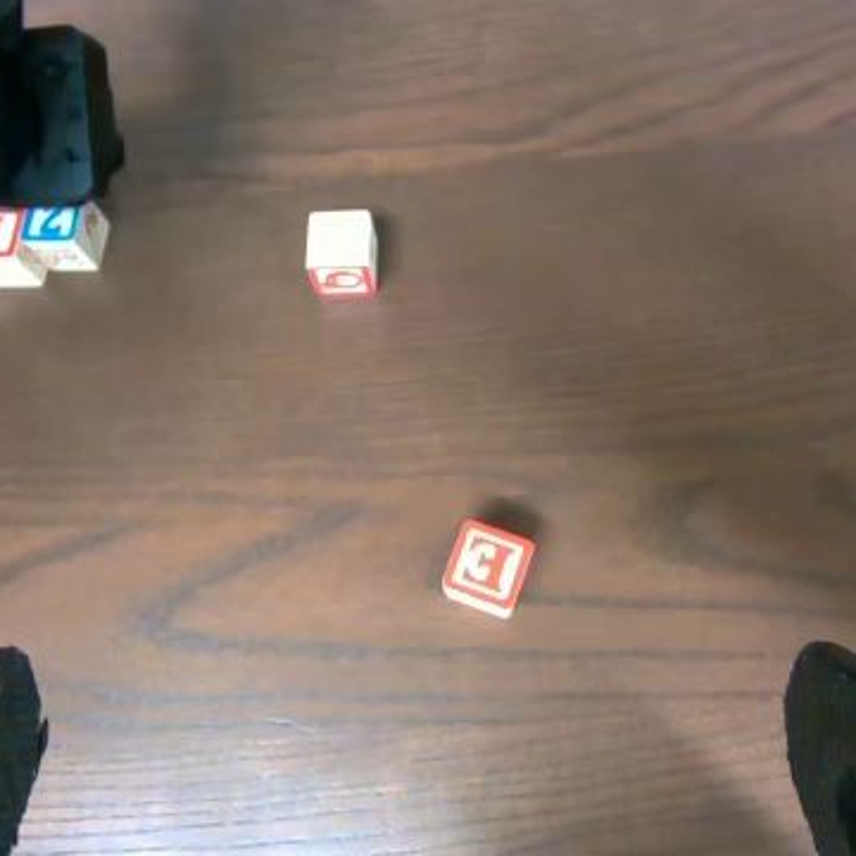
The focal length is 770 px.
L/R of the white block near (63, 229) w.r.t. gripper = Left.
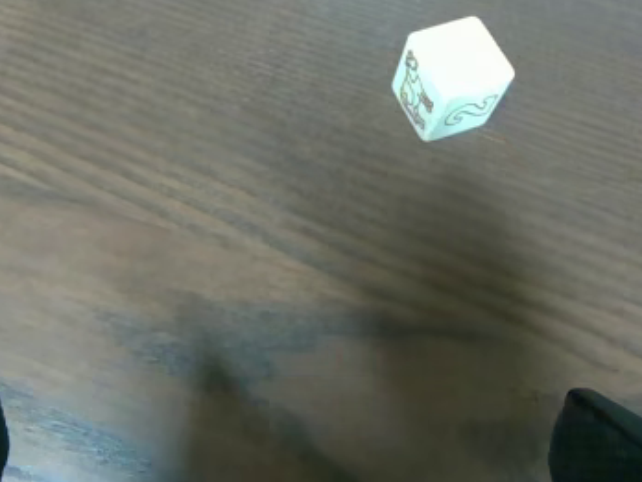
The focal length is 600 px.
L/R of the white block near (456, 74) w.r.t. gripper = Right.
